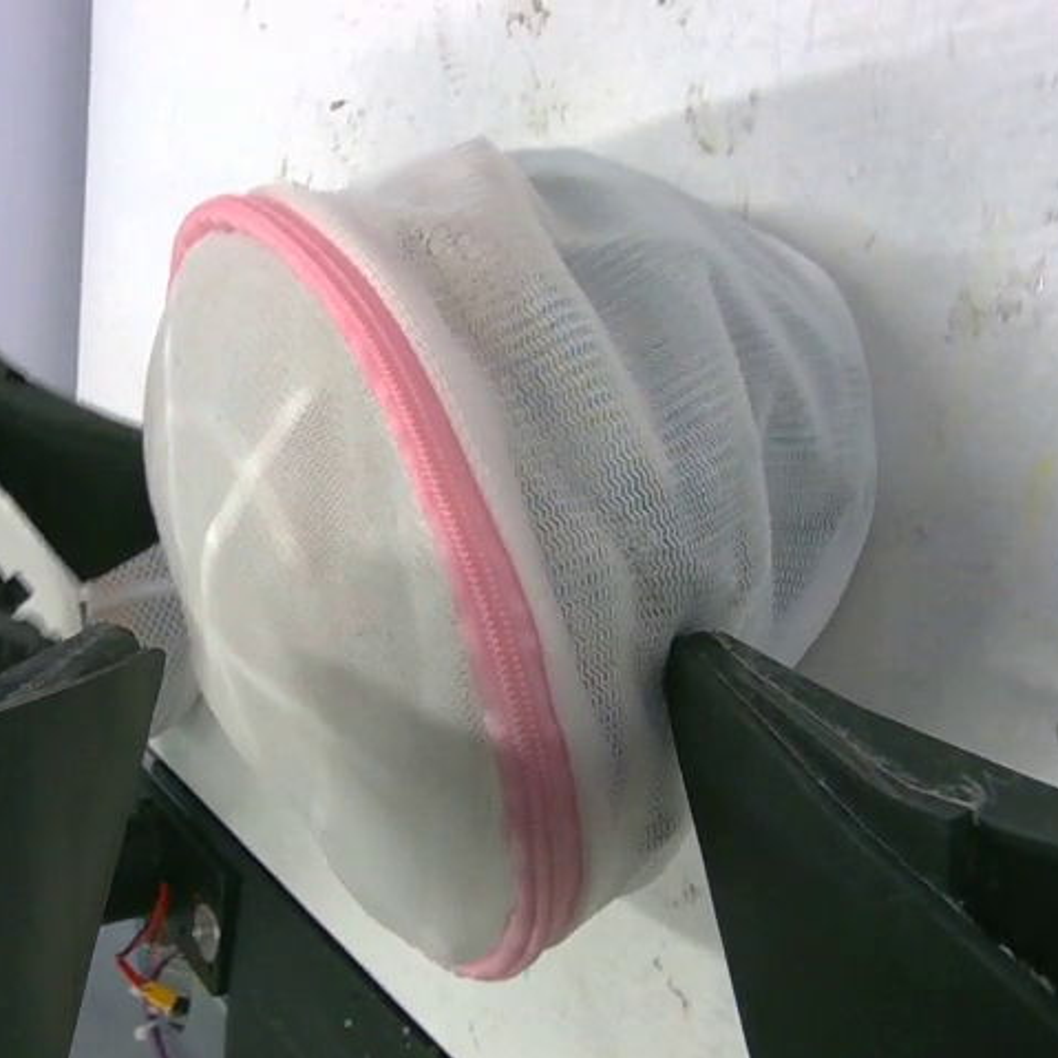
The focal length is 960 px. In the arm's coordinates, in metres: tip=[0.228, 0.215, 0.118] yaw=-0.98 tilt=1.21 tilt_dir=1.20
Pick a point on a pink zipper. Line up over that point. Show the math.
Pink zipper: at (489, 590)
Where the gripper would land: (406, 646)
Error right in the picture ≈ 0.026 m
Error up in the picture ≈ 0.010 m
Picture right, in the arm's axes = (cos(yaw), sin(yaw)) = (cos(-0.98), sin(-0.98)) = (0.557, -0.830)
Picture up, in the arm's axes = (-sin(yaw), cos(yaw)) = (0.830, 0.557)
Move = error right × picture right + error up × picture up = 0.026 × (0.557, -0.830) + 0.010 × (0.830, 0.557) = (0.023, -0.016) m
New position = tip + move = (0.228, 0.215) + (0.023, -0.016) = (0.251, 0.199) m
Distance to move = √(0.023² + (-0.016)²) = 0.028 m
Lined up before the move (within 0.02 m)? 0.028 ≥ 0.02, so no
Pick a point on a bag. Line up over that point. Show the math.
Bag: at (513, 431)
Where the gripper would land: (406, 646)
Error right in the picture ≈ 0.024 m
Error up in the picture ≈ 0.032 m
Picture right, in the arm's axes = (cos(yaw), sin(yaw)) = (cos(-0.98), sin(-0.98)) = (0.557, -0.830)
Picture up, in the arm's axes = (-sin(yaw), cos(yaw)) = (0.830, 0.557)
Move = error right × picture right + error up × picture up = 0.024 × (0.557, -0.830) + 0.032 × (0.830, 0.557) = (0.040, -0.002) m
New position = tip + move = (0.228, 0.215) + (0.040, -0.002) = (0.268, 0.213) m
Distance to move = √(0.040² + (-0.002)²) = 0.040 m
Lined up before the move (within 0.02 m)? 0.040 ≥ 0.02, so no
